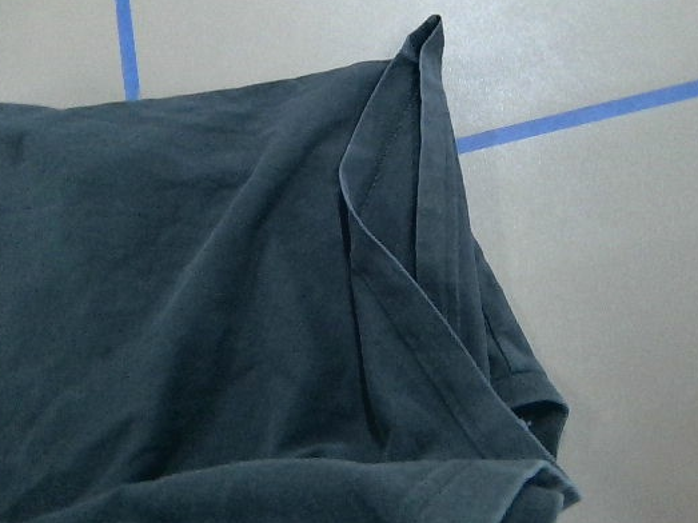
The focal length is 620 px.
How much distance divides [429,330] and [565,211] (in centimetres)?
10.6

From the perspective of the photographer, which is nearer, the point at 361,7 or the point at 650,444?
the point at 650,444

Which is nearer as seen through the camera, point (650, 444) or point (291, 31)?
point (650, 444)

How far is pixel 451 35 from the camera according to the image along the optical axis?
0.374m

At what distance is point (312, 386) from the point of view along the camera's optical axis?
0.311 m

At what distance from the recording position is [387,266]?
31.0 cm

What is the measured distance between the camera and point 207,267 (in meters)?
0.334

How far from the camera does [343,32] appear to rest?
38.5cm

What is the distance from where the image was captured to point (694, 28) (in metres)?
0.354

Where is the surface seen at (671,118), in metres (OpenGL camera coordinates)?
(0.182, 0.081, -0.340)

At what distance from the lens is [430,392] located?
29.3 cm

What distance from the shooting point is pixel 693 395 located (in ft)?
0.978

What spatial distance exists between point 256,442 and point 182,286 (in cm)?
9.1

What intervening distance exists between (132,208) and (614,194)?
0.878 ft

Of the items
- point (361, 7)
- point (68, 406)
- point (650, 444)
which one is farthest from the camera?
point (361, 7)

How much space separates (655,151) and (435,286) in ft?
0.492

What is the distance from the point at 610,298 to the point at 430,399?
110 mm

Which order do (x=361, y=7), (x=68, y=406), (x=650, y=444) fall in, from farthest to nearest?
1. (x=361, y=7)
2. (x=68, y=406)
3. (x=650, y=444)

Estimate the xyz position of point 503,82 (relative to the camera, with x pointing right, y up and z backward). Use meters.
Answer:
(0.091, 0.106, -0.360)

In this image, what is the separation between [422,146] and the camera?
331 mm

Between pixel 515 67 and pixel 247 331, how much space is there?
21.8 cm

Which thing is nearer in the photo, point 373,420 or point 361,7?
point 373,420

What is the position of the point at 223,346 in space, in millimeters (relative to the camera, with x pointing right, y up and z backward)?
(-65, -44, -323)
